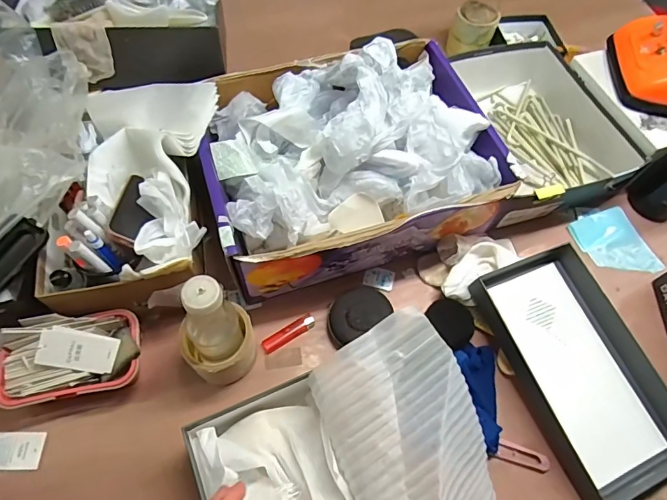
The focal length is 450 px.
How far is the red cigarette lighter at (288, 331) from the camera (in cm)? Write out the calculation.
Edge pixels: (263, 349), (313, 318)
Physical size: about 8.4 cm
Apparent size = sqrt((313 - 263)^2 + (349 - 318)^2) = 59 px
Depth = focal length * physical size / apparent size = 450 * 8.4 / 59 = 64.1 cm
